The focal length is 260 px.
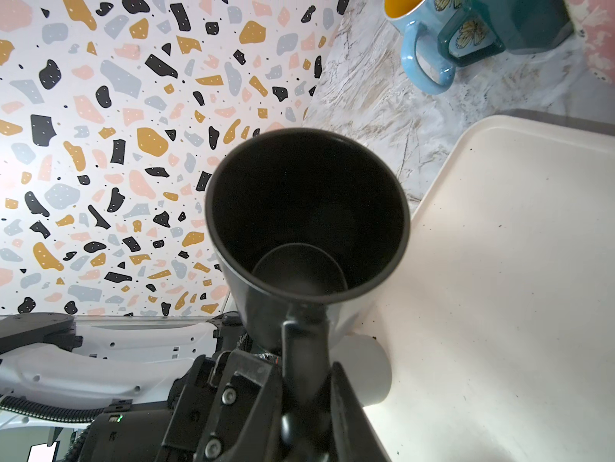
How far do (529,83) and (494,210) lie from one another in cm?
12.7

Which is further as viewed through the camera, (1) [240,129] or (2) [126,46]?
(1) [240,129]

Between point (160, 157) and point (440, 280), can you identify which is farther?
point (160, 157)

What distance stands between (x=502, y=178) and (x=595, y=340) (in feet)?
0.485

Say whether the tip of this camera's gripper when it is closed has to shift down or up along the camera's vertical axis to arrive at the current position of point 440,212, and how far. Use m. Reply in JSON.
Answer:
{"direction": "up", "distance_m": 0.071}

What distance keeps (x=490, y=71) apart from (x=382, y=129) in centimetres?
15.3

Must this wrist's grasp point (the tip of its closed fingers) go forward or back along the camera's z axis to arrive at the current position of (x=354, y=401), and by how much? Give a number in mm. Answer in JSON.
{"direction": "back", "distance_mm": 26}

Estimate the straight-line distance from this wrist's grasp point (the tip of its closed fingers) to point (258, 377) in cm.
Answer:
5.6

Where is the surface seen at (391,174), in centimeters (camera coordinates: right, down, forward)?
(3.0, -1.9, 9.3)

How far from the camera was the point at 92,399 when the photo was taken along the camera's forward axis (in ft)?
0.832

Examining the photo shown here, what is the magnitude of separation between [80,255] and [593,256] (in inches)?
34.95

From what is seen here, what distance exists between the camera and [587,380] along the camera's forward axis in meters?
0.200

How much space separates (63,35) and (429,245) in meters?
0.704

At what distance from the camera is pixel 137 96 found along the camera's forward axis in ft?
1.791

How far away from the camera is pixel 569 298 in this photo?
8.51 inches

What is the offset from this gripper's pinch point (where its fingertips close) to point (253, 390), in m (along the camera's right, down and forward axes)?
(-0.028, 0.032, 0.048)

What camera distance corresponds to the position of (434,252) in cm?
31.4

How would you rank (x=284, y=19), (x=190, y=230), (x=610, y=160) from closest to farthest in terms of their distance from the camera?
(x=610, y=160) → (x=284, y=19) → (x=190, y=230)

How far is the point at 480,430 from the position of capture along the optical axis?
248 mm

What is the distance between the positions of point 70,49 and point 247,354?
647 mm

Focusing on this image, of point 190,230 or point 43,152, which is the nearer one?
point 43,152

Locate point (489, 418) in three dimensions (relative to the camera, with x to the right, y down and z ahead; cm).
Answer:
(17.0, 16.4, 24.4)

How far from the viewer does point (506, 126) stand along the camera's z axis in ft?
0.898

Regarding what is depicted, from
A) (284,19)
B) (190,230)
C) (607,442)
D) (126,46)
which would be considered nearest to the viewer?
(607,442)

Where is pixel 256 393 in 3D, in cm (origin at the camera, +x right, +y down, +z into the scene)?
(-2.8, 8.3, 14.2)

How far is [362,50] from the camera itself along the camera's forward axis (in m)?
0.503

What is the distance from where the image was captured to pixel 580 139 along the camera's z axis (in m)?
0.224
